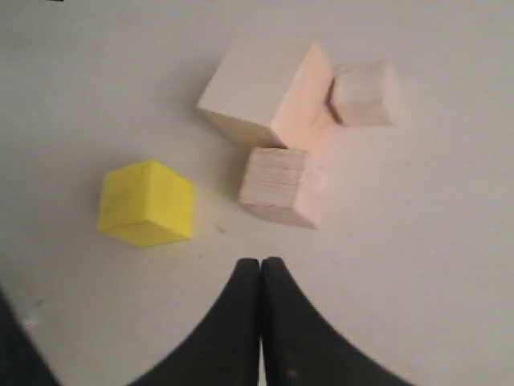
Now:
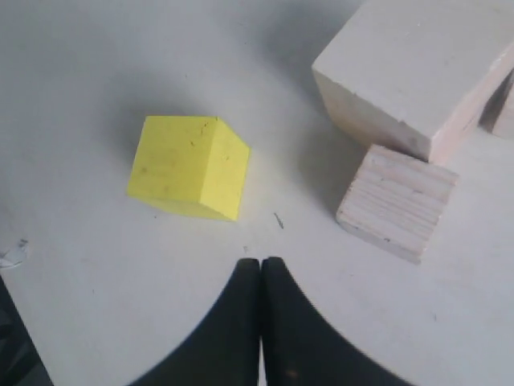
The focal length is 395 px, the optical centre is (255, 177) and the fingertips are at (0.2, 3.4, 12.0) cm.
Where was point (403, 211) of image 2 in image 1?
[278, 184]
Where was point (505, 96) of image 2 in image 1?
[331, 96]
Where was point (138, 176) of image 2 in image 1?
[104, 215]
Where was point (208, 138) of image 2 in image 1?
[146, 174]
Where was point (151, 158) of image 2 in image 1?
[111, 200]
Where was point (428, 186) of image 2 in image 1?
[290, 163]
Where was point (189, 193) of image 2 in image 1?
[138, 214]
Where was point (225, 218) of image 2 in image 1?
[180, 236]
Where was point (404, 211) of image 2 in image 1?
[278, 184]
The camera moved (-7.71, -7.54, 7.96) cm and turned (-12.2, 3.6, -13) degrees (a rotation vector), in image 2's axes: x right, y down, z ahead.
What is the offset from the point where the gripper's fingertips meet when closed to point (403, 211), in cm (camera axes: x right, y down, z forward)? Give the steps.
Match in image 1: (278, 184)
Lens distortion: small
Without the rotation = (278, 184) rotated by (12.2, -3.6, 13) degrees = (261, 102)
Disparity in x = 261 − 403 = -142 px
Pixels from centre = 261 − 255 = 6 px
Depth = (focal length × move right − pixels from centre × move ahead) ÷ disparity = (395 × (-7.71) − 6 × 7.96) ÷ (-142) = (-3045.45 − 47.76) ÷ (-142) = -3093.21 ÷ (-142) = 21.8 cm
Right of the camera = (x − centre x) × depth ÷ focal length = (403 − 255) × 21.8 ÷ 395 = 8.2 cm
Down from the camera = (y − centre y) × depth ÷ focal length = (211 − 177) × 21.8 ÷ 395 = 1.9 cm
Offset = (right, down, depth) − fingertips = (8.2, 1.9, 21.8) − (0.2, 3.4, 12.0) = (8.0, -1.5, 9.8) cm
Is that point where the fingertips would close? no
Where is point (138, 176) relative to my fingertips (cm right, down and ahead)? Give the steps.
Match in image 1: (104, 215)
Lens distortion: small
Without the rotation = (104, 215) rotated by (12.2, -3.6, 13) degrees = (78, 92)
Disparity in y = 92 − 176 = -84 px
Pixels from centre = 92 − 177 = -85 px
Depth = (focal length × move down − pixels from centre × move ahead) ÷ disparity = (395 × (-7.54) − (-85) × 7.96) ÷ (-84) = (-2978.3 − (-676.6)) ÷ (-84) = -2301.7 ÷ (-84) = 27.4 cm
Right of the camera = (x − centre x) × depth ÷ focal length = (138 − 255) × 27.4 ÷ 395 = -8.1 cm
Down from the camera = (y − centre y) × depth ÷ focal length = (176 − 177) × 27.4 ÷ 395 = -0.1 cm
Offset = (right, down, depth) − fingertips = (-8.1, -0.1, 27.4) − (0.2, 3.4, 12.0) = (-8.3, -3.5, 15.4) cm
Is that point where the fingertips would close? no
